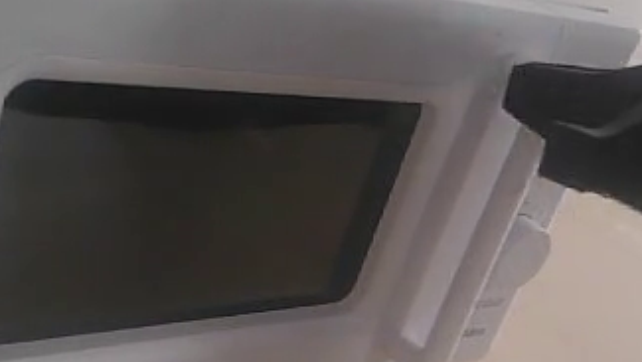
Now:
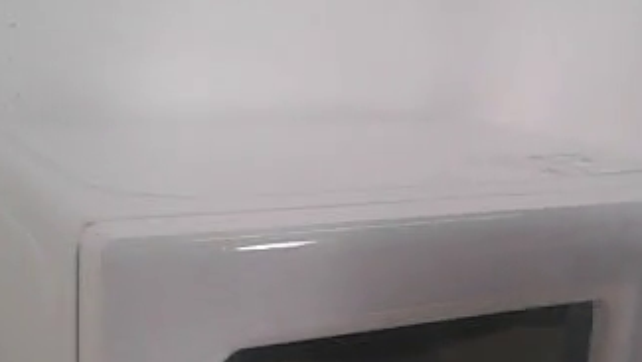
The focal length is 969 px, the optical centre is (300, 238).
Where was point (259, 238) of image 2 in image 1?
out of view
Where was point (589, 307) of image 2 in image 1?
[417, 110]
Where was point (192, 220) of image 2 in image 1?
out of view
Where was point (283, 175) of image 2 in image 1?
out of view
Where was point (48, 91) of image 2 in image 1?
out of view
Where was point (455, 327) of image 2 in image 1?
[278, 103]
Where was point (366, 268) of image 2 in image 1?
[195, 15]
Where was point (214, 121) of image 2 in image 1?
out of view
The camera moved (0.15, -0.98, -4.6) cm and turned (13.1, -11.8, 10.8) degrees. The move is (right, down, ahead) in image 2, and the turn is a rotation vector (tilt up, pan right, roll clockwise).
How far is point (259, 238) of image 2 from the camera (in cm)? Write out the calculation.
In image 1: out of view, so can't triangulate
Depth ≈ 39.5 cm
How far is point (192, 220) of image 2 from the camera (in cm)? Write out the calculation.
In image 1: out of view, so can't triangulate
Depth ≈ 40.5 cm
